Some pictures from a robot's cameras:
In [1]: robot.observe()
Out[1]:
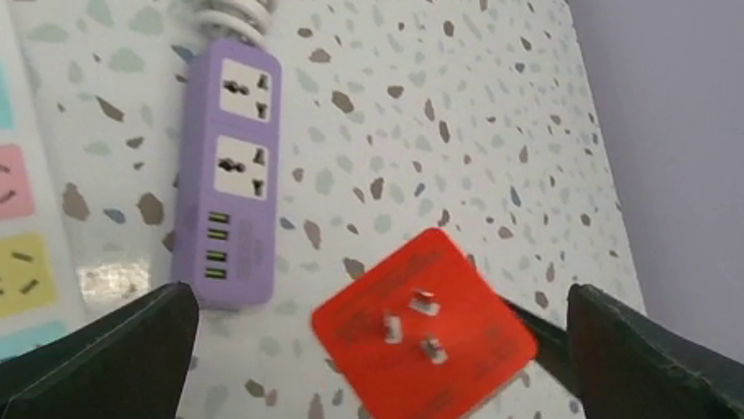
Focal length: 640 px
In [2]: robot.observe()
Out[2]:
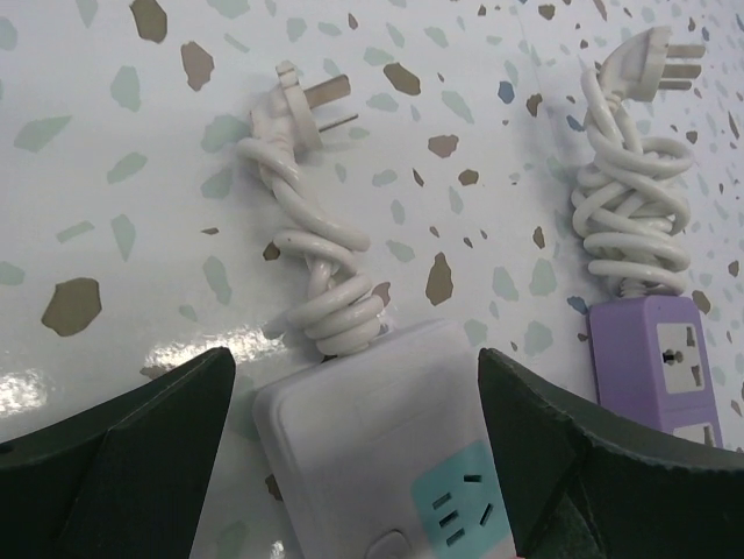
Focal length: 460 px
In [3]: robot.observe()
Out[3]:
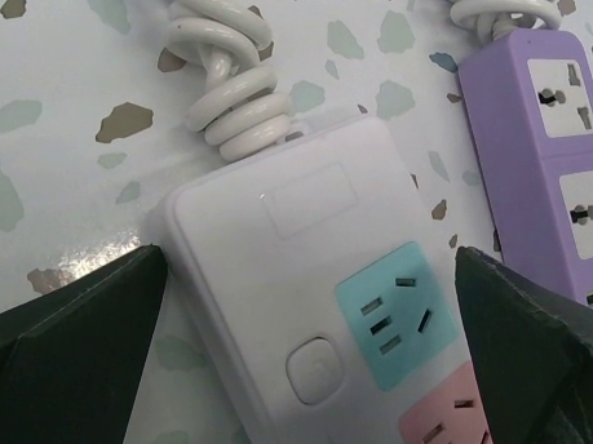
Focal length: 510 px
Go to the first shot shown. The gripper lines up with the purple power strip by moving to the left.
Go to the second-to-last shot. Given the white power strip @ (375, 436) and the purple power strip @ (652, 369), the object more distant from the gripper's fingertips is the purple power strip.
